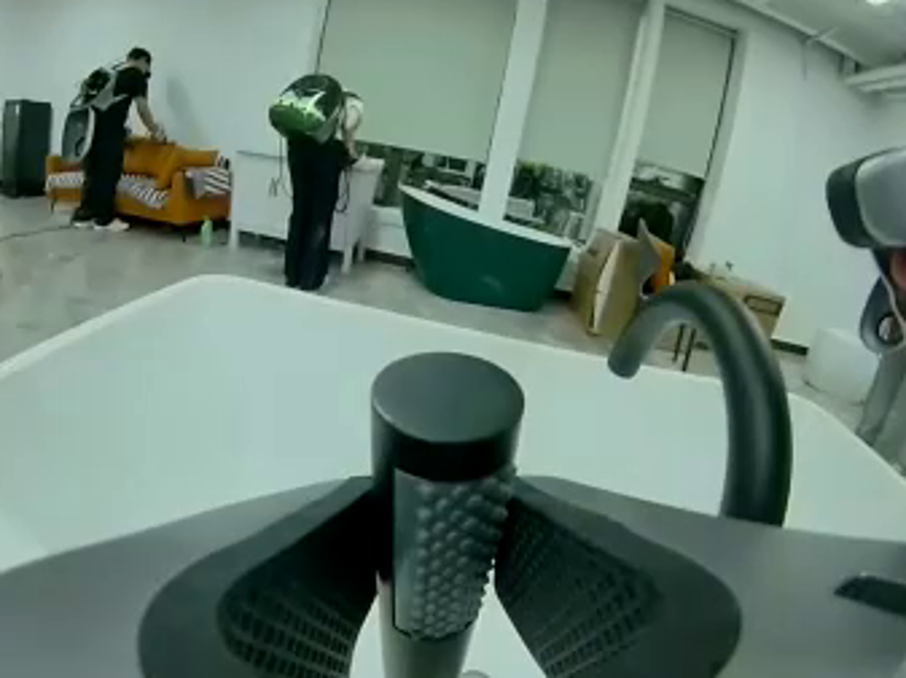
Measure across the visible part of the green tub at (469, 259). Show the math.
Physical size ≈ 101.4 cm
Opposite edges: (410, 235), (555, 285)
Size in pixels = √((555 − 410)² + (285 − 235)²) = 153 px
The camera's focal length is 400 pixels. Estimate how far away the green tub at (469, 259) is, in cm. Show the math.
Distance from the camera = focal length × physical size ÷ size in pixels = 400 × 101.4 ÷ 153 = 265.1 cm
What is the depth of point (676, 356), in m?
2.299
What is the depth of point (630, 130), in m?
2.790
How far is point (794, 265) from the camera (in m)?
2.866
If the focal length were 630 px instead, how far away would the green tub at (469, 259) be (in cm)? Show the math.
Distance from the camera = focal length × physical size ÷ size in pixels = 630 × 101.4 ÷ 153 = 417.5 cm
